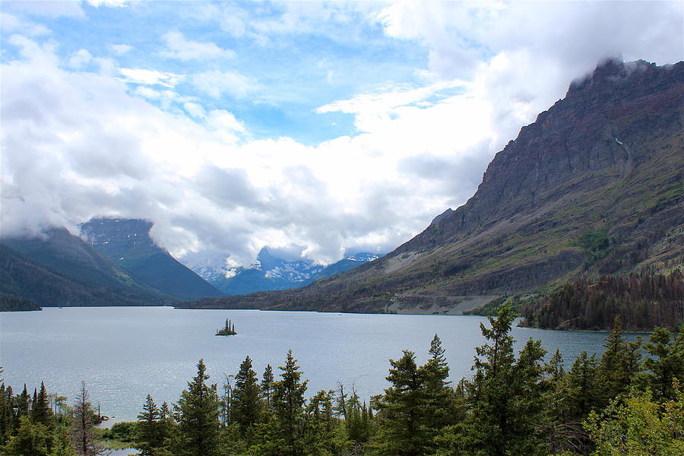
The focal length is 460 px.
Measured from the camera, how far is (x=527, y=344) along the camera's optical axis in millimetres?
26531

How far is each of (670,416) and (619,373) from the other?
26623 millimetres

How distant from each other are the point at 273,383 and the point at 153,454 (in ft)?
62.0

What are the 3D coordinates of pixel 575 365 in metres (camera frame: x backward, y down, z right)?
(-47.91, 14.21, 24.22)

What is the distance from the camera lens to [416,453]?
3231 cm

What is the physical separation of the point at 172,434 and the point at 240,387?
26.6 m

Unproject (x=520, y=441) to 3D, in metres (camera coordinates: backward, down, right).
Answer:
(-24.73, 11.45, 9.53)

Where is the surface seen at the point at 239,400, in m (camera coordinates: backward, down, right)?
(-68.38, 25.57, -15.12)

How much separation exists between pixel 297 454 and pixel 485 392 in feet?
49.3

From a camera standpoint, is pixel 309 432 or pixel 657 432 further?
pixel 309 432

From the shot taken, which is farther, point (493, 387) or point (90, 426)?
point (90, 426)

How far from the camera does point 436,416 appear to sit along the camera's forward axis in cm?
3459

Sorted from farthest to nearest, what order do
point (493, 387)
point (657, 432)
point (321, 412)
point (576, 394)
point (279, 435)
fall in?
point (321, 412) → point (576, 394) → point (279, 435) → point (493, 387) → point (657, 432)

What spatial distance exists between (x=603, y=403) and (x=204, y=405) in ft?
120

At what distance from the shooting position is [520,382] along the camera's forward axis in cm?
2589

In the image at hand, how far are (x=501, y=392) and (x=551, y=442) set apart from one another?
8738 millimetres

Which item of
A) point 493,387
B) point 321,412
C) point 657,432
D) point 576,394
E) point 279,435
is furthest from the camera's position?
point 321,412

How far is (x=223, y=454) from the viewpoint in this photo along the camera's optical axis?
38500 mm

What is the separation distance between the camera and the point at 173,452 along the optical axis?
130 feet

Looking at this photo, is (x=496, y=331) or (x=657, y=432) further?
(x=496, y=331)

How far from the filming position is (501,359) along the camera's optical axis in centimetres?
2598

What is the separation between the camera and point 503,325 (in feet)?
84.9

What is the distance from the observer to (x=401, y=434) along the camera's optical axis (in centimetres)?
3297
